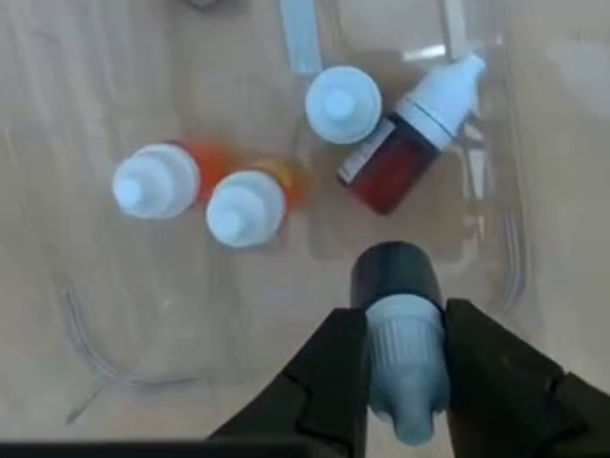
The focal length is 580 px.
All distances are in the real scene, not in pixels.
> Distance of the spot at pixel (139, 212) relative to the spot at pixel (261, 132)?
5.1 cm
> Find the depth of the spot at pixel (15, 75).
17.5 cm
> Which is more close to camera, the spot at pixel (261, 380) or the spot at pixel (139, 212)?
the spot at pixel (139, 212)
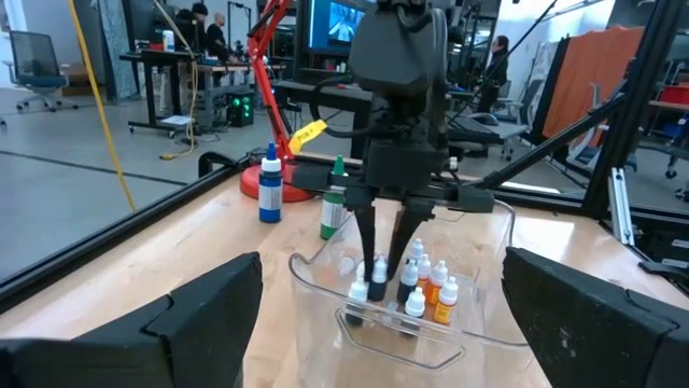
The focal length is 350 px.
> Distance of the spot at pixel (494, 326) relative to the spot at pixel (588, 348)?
31.1 cm
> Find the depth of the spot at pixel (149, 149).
302.9 cm
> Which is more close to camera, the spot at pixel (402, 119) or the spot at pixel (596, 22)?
the spot at pixel (402, 119)
